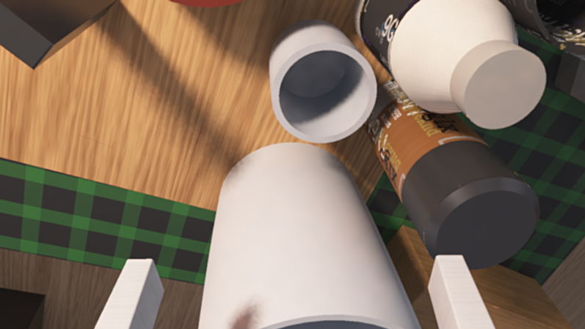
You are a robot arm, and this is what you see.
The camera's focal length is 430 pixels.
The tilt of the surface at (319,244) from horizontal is 89°.
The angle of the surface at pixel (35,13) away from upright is 0°.
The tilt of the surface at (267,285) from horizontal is 90°.
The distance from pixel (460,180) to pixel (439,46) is 57 mm.
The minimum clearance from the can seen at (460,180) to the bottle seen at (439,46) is 14 mm.
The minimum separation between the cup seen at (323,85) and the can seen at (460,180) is 18 mm.
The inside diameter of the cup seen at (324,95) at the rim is 49 mm.
